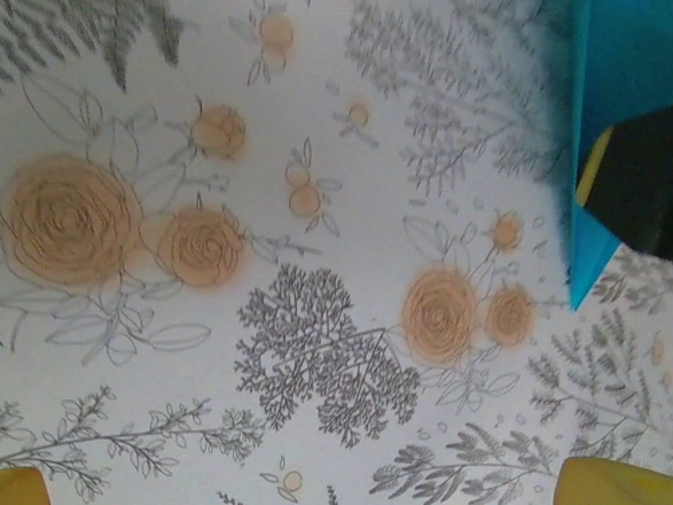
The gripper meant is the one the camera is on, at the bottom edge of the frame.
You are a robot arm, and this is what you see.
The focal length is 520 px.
Q: I need the distance from the fingertips to the teal paper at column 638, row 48.
A: 296mm
